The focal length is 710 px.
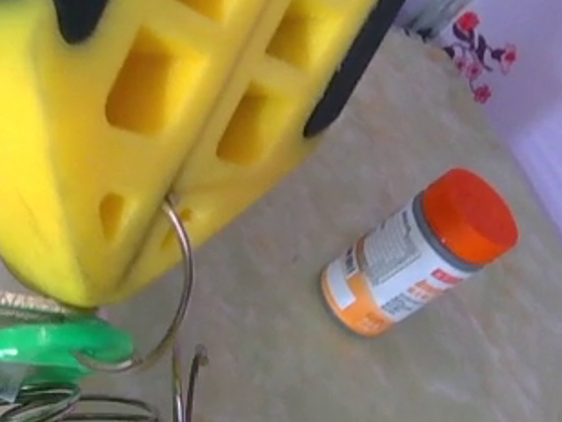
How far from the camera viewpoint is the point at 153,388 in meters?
0.332

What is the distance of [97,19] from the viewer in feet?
0.194

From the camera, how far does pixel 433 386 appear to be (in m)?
0.463

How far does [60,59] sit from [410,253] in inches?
13.83

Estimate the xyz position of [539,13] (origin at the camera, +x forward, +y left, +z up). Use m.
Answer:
(0.785, -0.268, 0.208)

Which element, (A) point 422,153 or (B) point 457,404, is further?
(A) point 422,153

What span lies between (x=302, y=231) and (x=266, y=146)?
0.382 m

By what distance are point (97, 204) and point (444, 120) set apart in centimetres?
66.7

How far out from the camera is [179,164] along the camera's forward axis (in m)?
0.078

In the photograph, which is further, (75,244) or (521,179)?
(521,179)

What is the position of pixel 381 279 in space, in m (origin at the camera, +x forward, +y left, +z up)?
(0.412, -0.054, -0.038)

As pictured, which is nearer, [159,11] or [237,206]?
[159,11]

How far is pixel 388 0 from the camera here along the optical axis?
0.093m

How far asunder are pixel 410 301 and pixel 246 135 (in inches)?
13.22

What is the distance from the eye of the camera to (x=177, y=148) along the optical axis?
0.076m

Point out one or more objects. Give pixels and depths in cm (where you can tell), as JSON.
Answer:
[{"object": "orange-capped bottle", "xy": [421, 253], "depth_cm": 39.3}, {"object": "green-headed key", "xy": [13, 355]}]

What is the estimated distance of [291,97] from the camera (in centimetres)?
8.8

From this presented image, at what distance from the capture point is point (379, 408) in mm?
421
